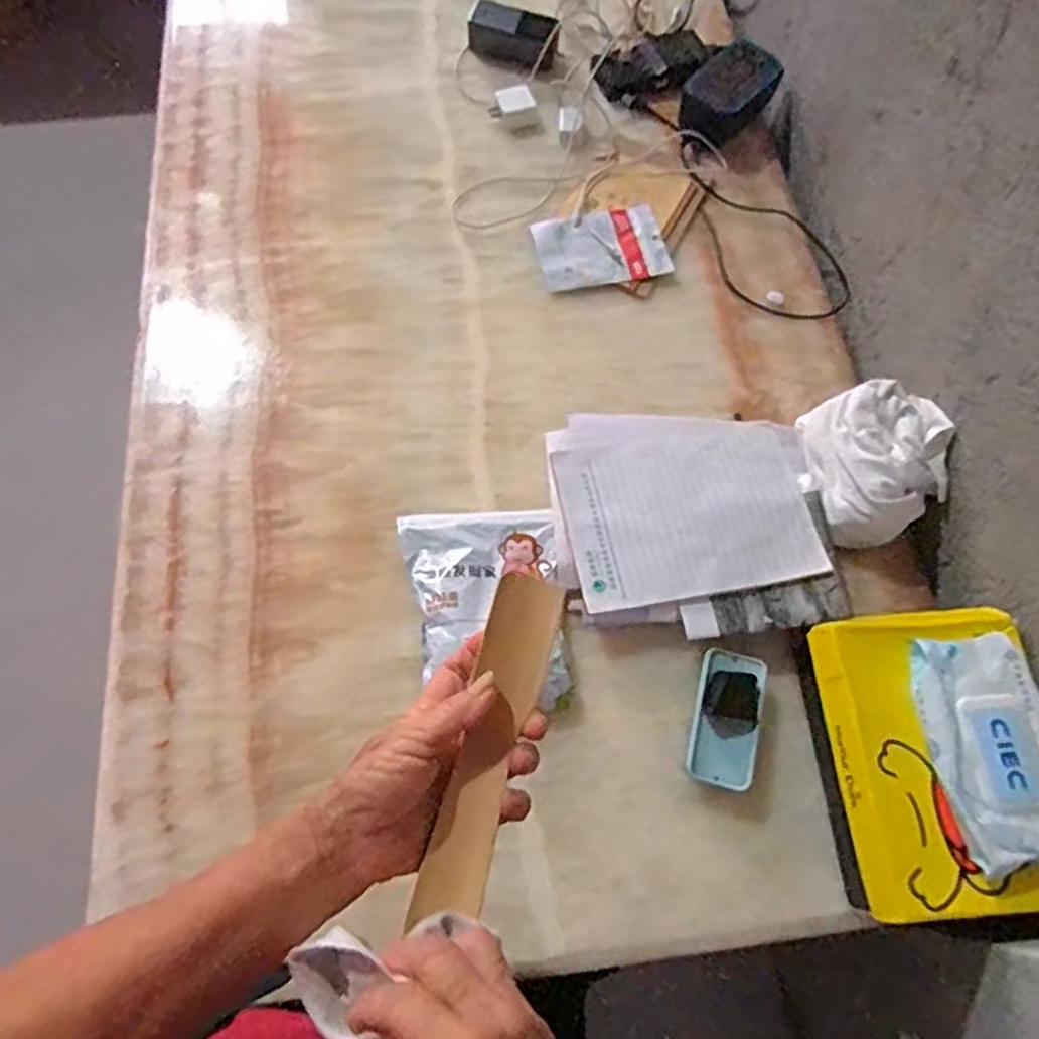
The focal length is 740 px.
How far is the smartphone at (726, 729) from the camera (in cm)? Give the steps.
Edge pixels: (736, 653), (716, 788)
True size across the line of sight ≈ 13.3 cm
Size in pixels = √((736 − 716)² + (788 − 653)²) = 136 px
Depth = focal length × true size ÷ size in pixels = 740 × 13.3 ÷ 136 = 72.4 cm
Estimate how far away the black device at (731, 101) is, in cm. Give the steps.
Edge pixels: (763, 48), (682, 129)
True size across the line of sight ≈ 15.9 cm
Size in pixels = √((763 − 682)² + (129 − 48)²) = 115 px
Depth = focal length × true size ÷ size in pixels = 740 × 15.9 ÷ 115 = 102.3 cm
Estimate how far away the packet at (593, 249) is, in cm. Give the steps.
Edge pixels: (537, 259), (663, 239)
True size across the line of sight ≈ 16.7 cm
Size in pixels = √((663 − 537)² + (259 − 239)²) = 128 px
Depth = focal length × true size ÷ size in pixels = 740 × 16.7 ÷ 128 = 96.5 cm
